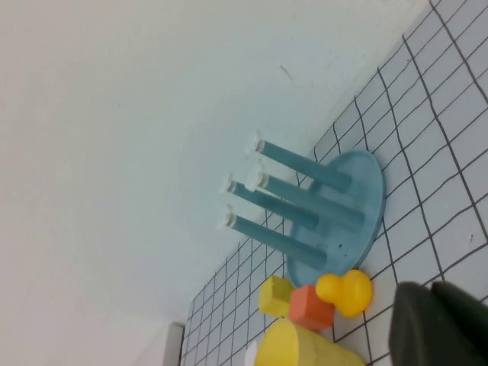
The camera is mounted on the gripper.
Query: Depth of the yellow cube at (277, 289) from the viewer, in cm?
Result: 47.3cm.
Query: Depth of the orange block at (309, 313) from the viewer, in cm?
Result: 40.4cm.
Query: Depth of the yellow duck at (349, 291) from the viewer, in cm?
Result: 38.2cm.
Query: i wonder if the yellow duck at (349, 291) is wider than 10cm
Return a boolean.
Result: False
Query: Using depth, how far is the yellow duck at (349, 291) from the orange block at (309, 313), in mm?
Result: 44mm.
